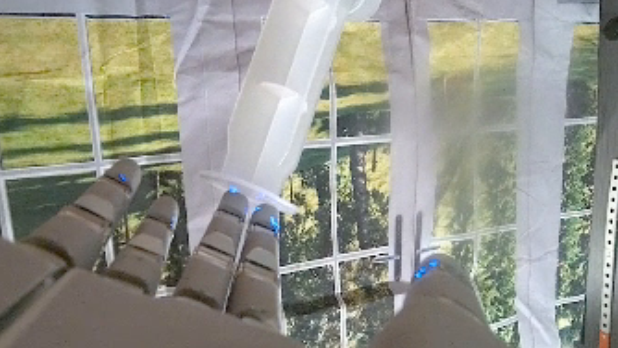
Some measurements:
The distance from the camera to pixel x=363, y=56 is 752 millimeters.
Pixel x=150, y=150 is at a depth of 606 millimeters.
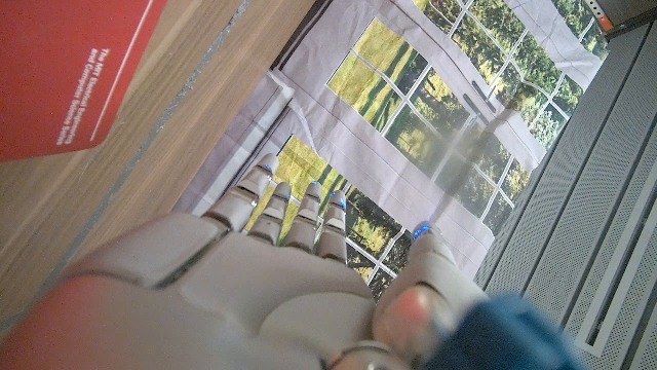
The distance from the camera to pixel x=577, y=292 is 1035 millimeters.
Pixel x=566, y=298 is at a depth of 1056 millimeters.
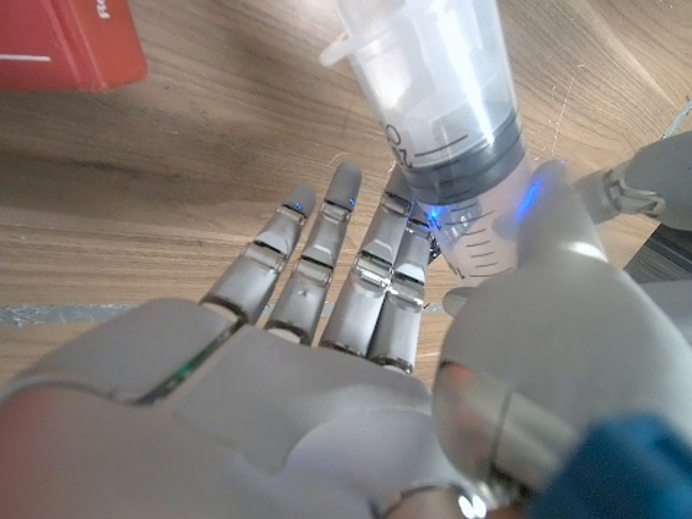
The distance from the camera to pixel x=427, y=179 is 110 millimeters.
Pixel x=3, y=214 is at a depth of 235 millimeters.
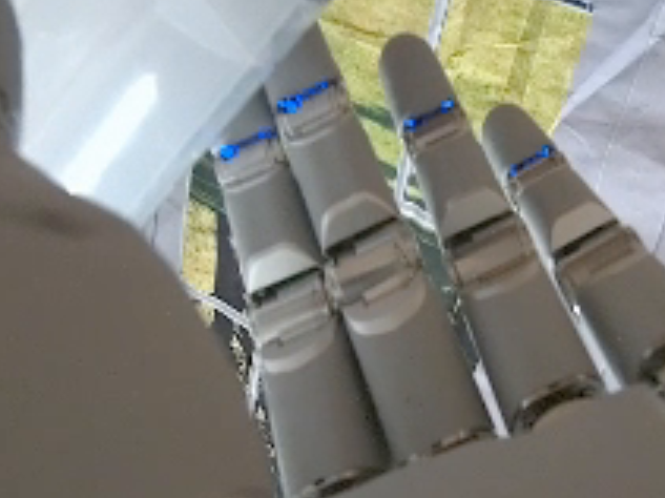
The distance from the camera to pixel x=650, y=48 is 466 millimeters.
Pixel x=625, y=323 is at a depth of 106 millimeters.
